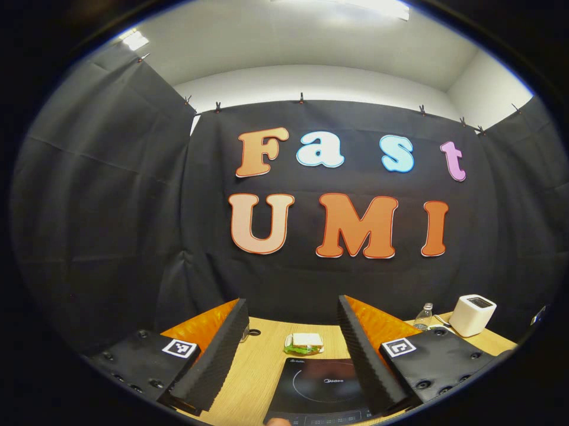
what is distance of the surface at (x=147, y=280) to the camera
[millimetres] Tell me briefly. Answer: Roughly 596 millimeters from the viewpoint.
Using depth, how far is the surface at (x=147, y=280) from the surface at (x=251, y=297)? [millimetres] Tell me briefly. Answer: About 497 millimeters, straight-line.
Report the depth value at the surface at (x=304, y=138). [millimetres] Answer in a sentence. Answer: I'd estimate 878 millimeters.
